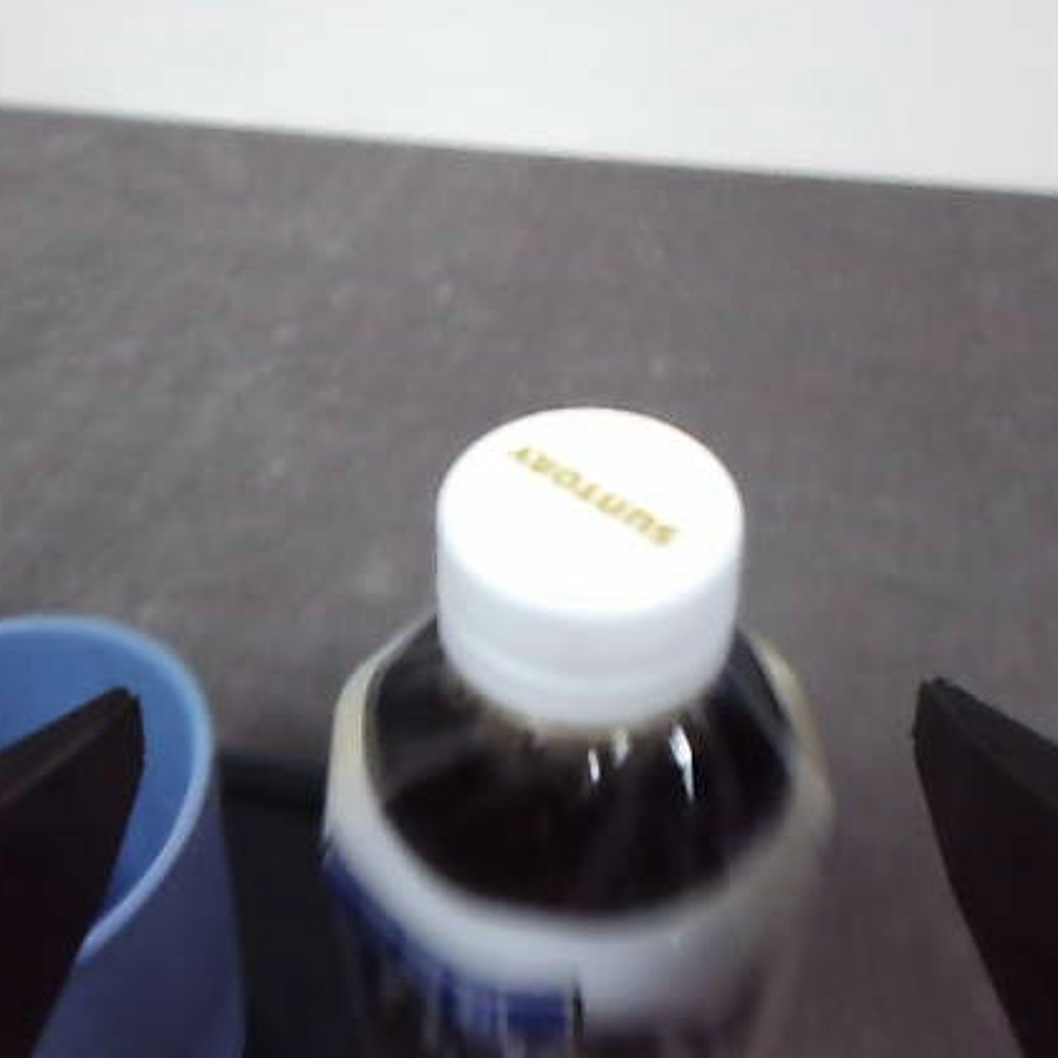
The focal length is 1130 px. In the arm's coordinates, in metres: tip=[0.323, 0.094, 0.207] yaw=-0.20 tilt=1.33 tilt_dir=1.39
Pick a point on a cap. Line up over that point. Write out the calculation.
Cap: pixel (592, 521)
Where the gripper would land: (536, 721)
Gap right in the image ≈ 0.008 m
Gap up in the image ≈ 0.003 m
Image right, in the arm's axes = (cos(yaw), sin(yaw)) = (cos(-0.20), sin(-0.20)) = (0.980, -0.199)
Image up, in the arm's axes = (-sin(yaw), cos(yaw)) = (0.199, 0.980)
Move = gap right × image right + gap up × image up = 0.008 × (0.980, -0.199) + 0.003 × (0.199, 0.980) = (0.008, 0.001) m
New position = tip + move = (0.323, 0.094) + (0.008, 0.001) = (0.331, 0.095) m
Length of the move = √(0.008² + 0.001²) = 0.008 m
Lined up before moving (within 0.02 m)? 0.008 < 0.02, so yes
